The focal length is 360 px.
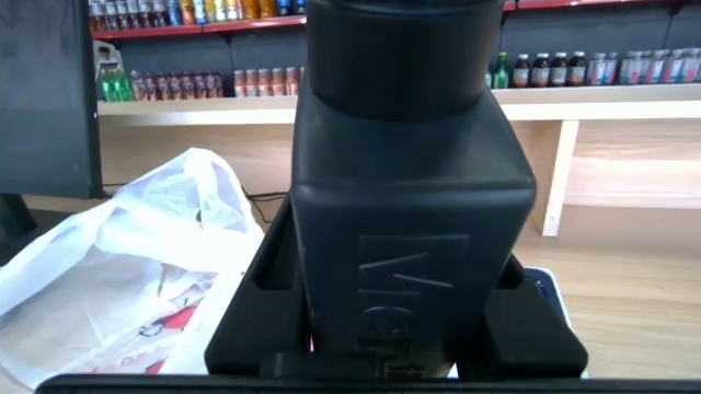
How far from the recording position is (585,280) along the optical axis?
387mm

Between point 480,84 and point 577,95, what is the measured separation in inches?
19.05

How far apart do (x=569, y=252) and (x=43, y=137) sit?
2.141ft

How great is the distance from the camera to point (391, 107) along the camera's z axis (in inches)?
2.30

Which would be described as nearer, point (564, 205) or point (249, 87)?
point (564, 205)

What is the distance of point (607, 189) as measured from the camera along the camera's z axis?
51.8 cm

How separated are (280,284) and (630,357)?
34.6 cm

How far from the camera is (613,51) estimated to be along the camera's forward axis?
5.743 feet

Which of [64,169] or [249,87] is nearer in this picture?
[64,169]

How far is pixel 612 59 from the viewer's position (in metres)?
1.595

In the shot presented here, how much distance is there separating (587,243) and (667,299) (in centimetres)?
10.7

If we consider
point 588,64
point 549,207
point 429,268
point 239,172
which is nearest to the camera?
point 429,268

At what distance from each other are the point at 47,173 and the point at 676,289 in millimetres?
717

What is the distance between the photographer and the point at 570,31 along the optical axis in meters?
1.740

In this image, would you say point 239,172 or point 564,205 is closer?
point 564,205

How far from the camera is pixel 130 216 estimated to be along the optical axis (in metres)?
0.415

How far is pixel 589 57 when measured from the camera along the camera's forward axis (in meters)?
1.778

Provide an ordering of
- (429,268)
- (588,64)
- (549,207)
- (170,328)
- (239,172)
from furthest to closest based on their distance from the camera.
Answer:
(588,64) → (239,172) → (549,207) → (170,328) → (429,268)

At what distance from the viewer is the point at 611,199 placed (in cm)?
52.5

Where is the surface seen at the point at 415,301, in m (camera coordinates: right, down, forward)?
(0.013, 0.020, 0.069)

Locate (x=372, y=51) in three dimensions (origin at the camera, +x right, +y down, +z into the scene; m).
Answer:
(0.003, -0.022, 0.053)

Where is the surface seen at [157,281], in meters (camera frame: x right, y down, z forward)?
(-0.229, 0.099, 0.423)

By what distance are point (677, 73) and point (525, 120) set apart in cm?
163.3
